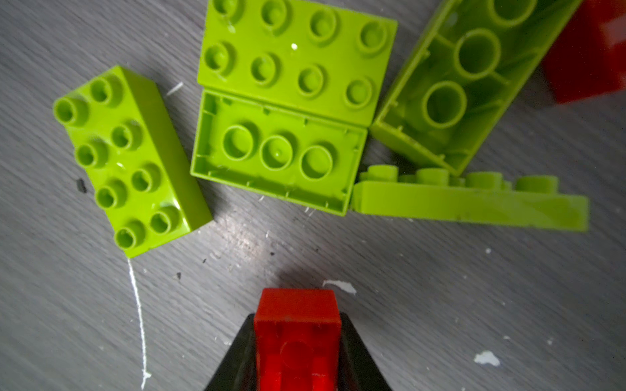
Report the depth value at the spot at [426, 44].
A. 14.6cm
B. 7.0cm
B
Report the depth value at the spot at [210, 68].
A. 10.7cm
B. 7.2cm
B
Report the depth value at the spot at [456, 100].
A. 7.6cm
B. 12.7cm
A
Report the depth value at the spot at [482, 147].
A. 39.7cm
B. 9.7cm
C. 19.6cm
B
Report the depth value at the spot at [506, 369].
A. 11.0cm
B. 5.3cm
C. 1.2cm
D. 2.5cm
A
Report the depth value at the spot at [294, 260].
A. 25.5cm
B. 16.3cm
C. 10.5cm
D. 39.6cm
C
